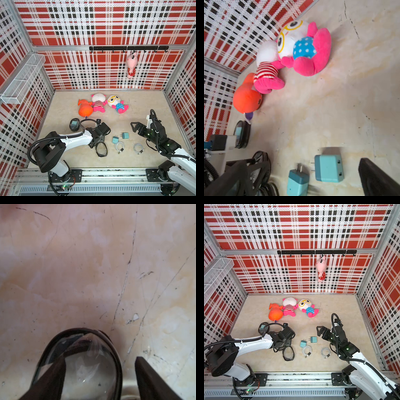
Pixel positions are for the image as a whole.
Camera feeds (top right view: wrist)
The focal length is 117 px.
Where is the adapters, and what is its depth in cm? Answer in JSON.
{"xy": [297, 183], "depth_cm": 24.0}
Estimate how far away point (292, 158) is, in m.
0.304
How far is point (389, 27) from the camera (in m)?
0.229
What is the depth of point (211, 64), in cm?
74.5
